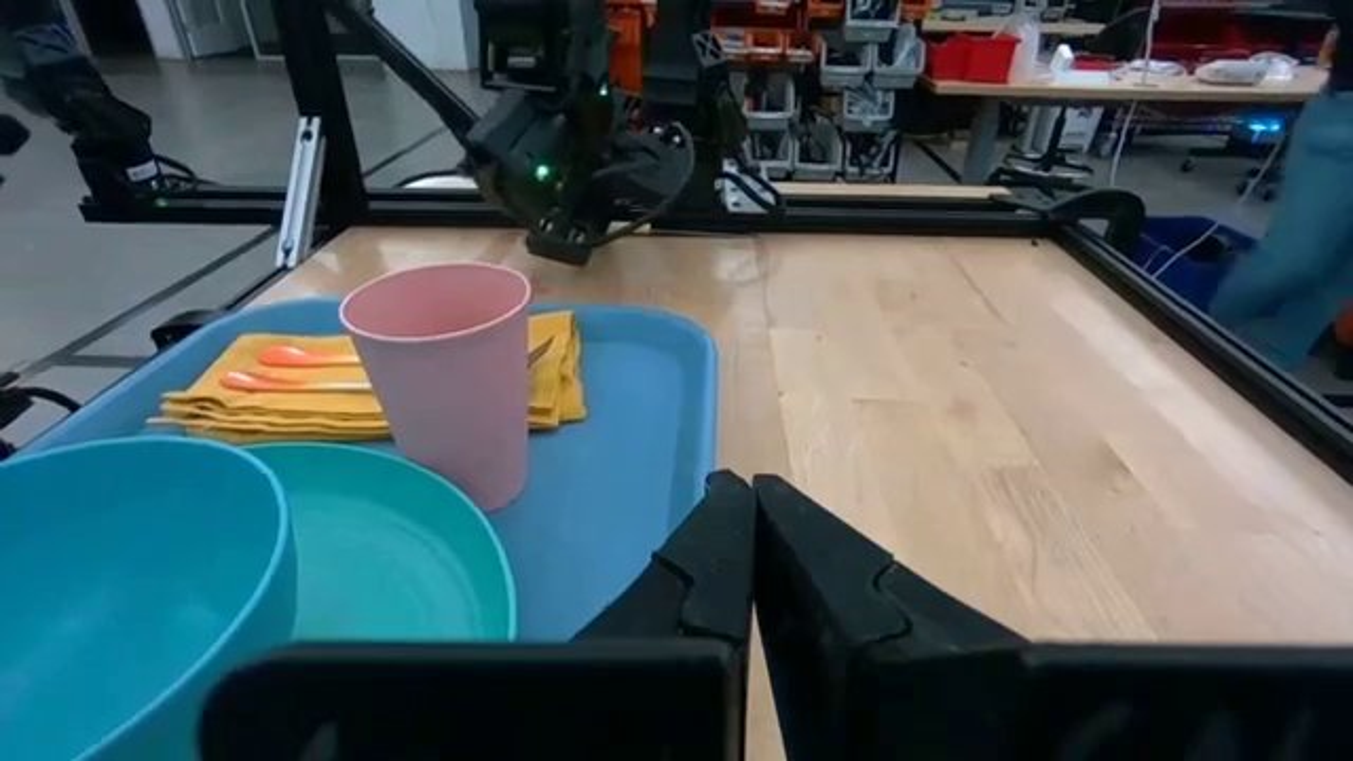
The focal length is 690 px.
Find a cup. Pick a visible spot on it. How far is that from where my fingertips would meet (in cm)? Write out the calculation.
Where the fingertips would meet: at (745, 502), depth ≈ 10.9 cm
Cup: at (434, 318), depth ≈ 35.2 cm
Forward = object depth - fingertip depth = 35.2 - 10.9 = 24.3 cm
Right of the fingertips ≈ -13.6 cm
Down from the fingertips ≈ -5.3 cm
Distance = sqrt(forward^2 + right^2 + down^2) = sqrt(24.3^2 + (-13.6)^2 + (-5.3)^2) = 28.3 cm
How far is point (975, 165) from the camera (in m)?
2.747
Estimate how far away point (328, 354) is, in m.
0.465
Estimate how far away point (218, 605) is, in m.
0.265
